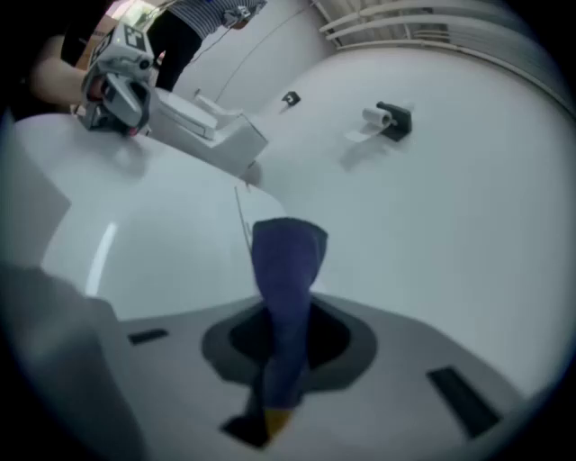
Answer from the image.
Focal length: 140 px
What is the depth value of the point at column 244, row 155? Reply in plain English.
In camera coordinates, the point at column 244, row 155 has a depth of 68.8 centimetres.
What's the distance from my viewpoint to the point at column 412, row 179? Reply in plain English.
Looking through the camera, the point at column 412, row 179 is about 34.5 centimetres away.
Can you tell how far the point at column 210, row 154 is from the camera? Reply in plain English.
As far as I can tell, the point at column 210, row 154 is 60.9 centimetres from the camera.
From the camera's point of view, which is nearer: the point at column 339, row 110 or the point at column 283, row 125? Reply in plain English.
Of the point at column 339, row 110 and the point at column 283, row 125, the lower depth value goes to the point at column 339, row 110.
Estimate, in the real 3D scene, the distance from the point at column 210, row 154 to the point at column 337, row 292. Reply in plain English.
The real-world distance between the point at column 210, row 154 and the point at column 337, row 292 is approximately 84.8 centimetres.
What's the z-distance of the point at column 360, row 244 from the camera? Reply in plain English.
The photo places the point at column 360, row 244 at a depth of 39.9 centimetres.
